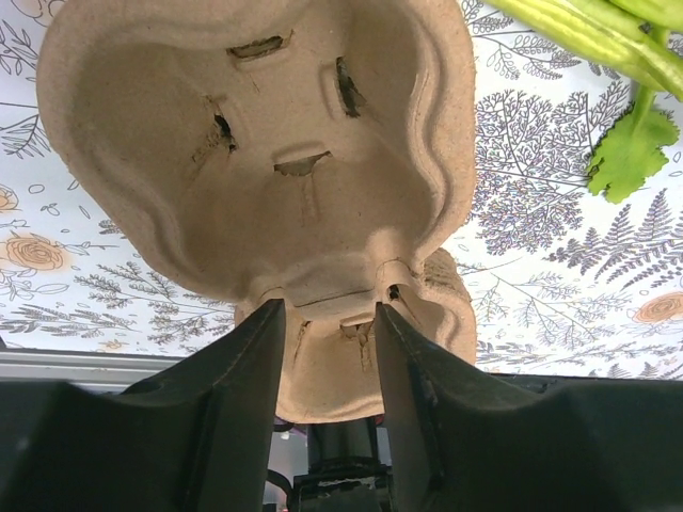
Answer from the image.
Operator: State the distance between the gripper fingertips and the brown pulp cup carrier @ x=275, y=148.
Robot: It measures 6.1 cm.
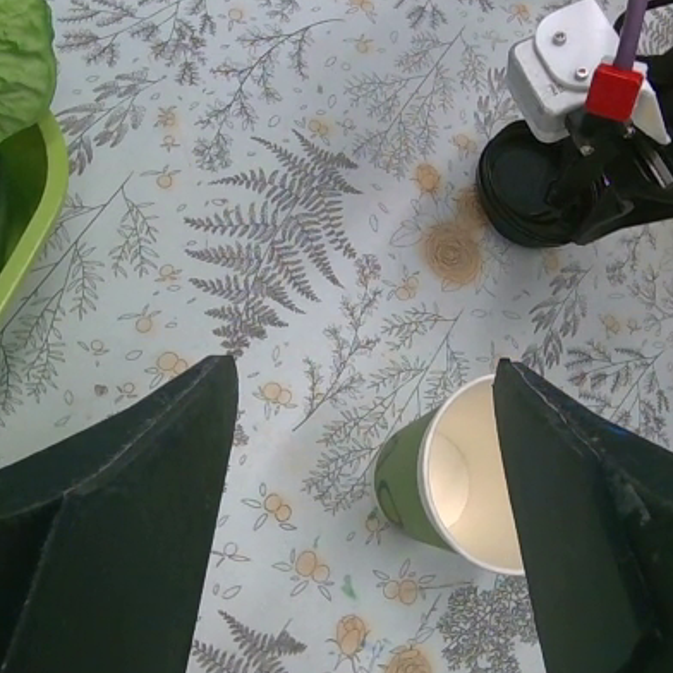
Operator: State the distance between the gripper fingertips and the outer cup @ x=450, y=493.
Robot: It measures 27.0 cm.
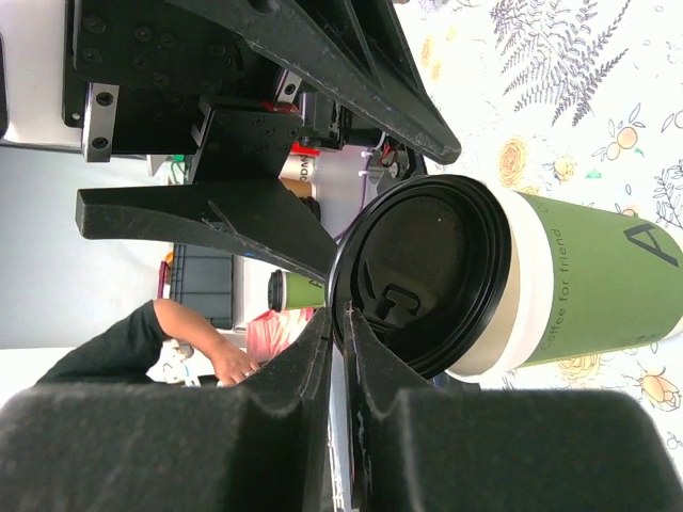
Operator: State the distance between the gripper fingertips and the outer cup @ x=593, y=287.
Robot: It measures 10.0 cm.
